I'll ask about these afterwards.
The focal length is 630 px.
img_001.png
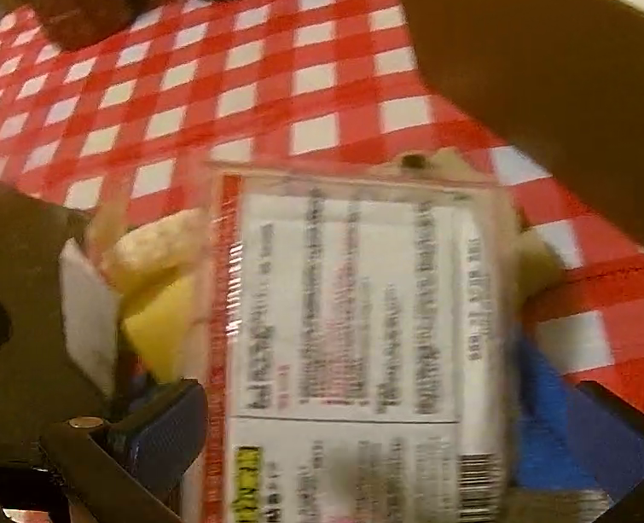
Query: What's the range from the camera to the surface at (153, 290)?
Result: 22.3 cm.
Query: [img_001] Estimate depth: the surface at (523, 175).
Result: 29.8 cm.
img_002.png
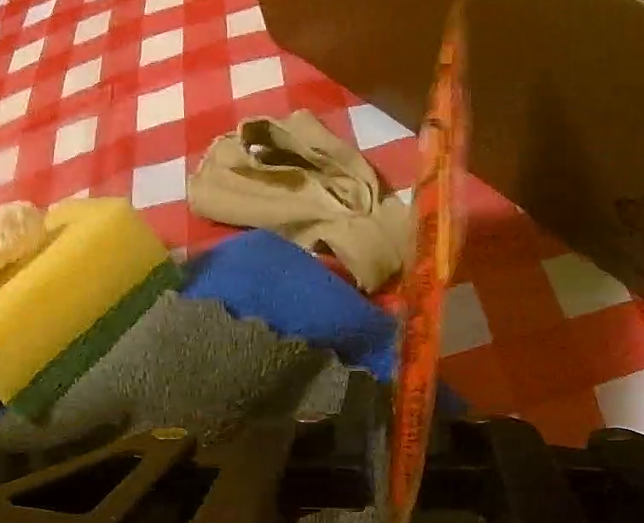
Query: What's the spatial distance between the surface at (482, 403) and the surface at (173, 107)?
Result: 21.7 cm.
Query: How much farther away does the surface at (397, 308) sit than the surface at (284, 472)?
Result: 14.8 cm.
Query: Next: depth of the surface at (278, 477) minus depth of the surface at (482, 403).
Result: -12.6 cm.
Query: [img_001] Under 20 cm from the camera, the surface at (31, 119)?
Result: No.
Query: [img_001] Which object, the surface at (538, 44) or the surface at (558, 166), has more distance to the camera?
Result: The surface at (558, 166).
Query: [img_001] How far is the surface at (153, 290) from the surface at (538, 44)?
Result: 17.5 cm.
